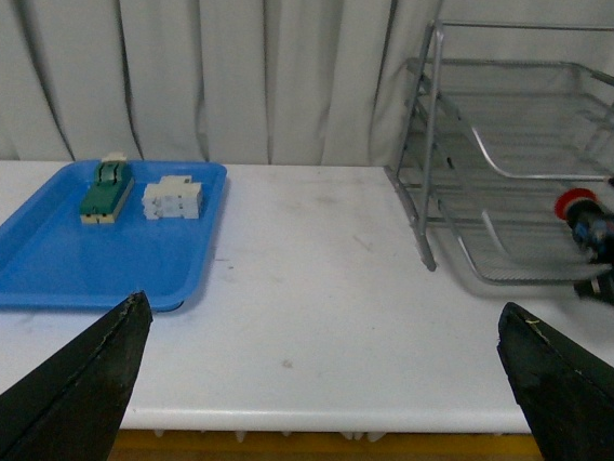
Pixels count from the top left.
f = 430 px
The green-topped block near (x=106, y=196) is approximately 5 cm in width.
The straight-line distance between the button near (x=565, y=201) and the blue tray near (x=63, y=255) is 58 cm.
The estimated width of the white block near (x=175, y=200) is 8 cm.
